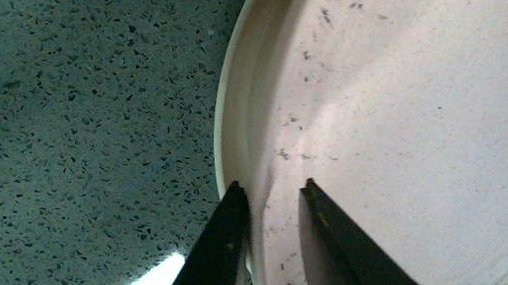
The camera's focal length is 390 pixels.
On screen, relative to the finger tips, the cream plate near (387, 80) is higher.
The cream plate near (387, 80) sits 13 cm from the camera.
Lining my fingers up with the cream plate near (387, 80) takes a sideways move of 4 cm right.
